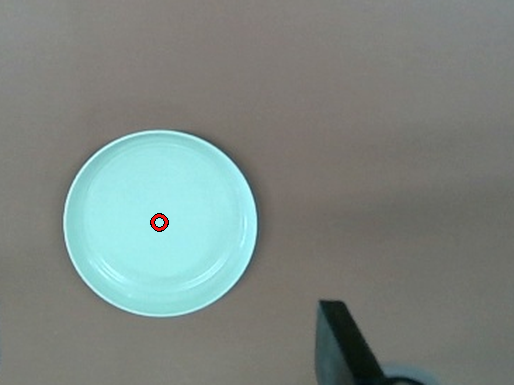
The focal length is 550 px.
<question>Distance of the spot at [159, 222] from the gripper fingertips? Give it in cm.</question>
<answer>41.5 centimeters</answer>
